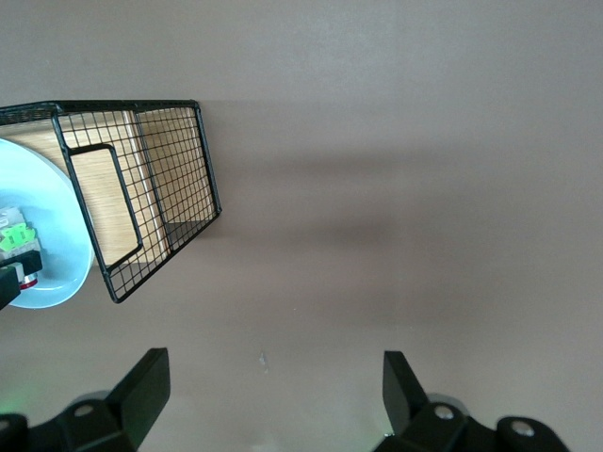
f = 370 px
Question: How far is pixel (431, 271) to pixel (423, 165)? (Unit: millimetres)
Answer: ~153 millimeters

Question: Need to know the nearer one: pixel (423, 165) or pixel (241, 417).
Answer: pixel (423, 165)

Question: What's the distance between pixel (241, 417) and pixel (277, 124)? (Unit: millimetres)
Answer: They're about 525 millimeters apart.

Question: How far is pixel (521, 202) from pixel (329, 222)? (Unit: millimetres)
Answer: Looks like 250 millimeters.

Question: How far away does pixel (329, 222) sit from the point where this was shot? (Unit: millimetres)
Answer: About 510 millimeters from the camera.

